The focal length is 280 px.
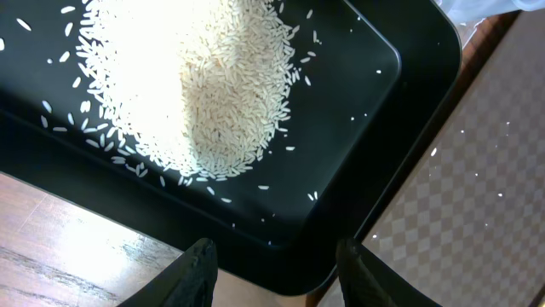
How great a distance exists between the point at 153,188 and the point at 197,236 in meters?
0.041

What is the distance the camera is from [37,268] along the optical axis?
0.160 meters

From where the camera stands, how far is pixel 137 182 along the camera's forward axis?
0.163 metres

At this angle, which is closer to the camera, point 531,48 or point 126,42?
point 126,42

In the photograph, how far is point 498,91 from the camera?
231 millimetres

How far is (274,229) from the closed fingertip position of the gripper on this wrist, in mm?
103

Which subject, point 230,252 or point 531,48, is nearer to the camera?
point 230,252

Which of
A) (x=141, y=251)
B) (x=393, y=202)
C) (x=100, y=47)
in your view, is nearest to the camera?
(x=100, y=47)

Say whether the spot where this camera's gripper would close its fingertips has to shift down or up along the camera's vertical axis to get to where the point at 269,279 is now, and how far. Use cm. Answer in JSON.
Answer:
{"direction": "down", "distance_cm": 4.1}

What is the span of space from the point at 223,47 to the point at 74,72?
0.264ft

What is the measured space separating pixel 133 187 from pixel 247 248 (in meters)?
0.081

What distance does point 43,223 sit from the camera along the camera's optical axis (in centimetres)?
15.6

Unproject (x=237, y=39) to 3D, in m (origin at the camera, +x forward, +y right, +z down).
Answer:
(0.165, -0.022, -0.068)

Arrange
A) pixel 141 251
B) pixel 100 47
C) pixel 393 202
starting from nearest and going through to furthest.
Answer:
pixel 100 47 < pixel 141 251 < pixel 393 202

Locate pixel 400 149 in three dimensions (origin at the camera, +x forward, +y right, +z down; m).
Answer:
(0.171, 0.079, -0.003)

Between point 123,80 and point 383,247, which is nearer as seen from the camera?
point 123,80

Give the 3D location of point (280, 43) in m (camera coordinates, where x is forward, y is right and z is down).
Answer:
(0.173, 0.004, -0.070)

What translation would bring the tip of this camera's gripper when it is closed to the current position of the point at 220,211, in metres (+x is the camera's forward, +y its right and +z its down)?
(0.087, -0.034, 0.004)

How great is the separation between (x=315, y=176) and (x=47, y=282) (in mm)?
179

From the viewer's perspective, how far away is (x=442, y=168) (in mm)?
229

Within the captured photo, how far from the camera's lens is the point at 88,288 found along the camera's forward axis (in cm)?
17.0

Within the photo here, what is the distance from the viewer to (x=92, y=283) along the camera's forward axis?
0.557ft

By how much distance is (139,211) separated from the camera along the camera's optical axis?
14.3 cm

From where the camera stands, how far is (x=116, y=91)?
15.2 centimetres

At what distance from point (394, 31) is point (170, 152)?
165 millimetres

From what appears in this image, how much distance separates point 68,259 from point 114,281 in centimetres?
3.0

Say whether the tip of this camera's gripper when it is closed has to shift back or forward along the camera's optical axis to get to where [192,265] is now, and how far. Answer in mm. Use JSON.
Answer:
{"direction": "back", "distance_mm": 24}
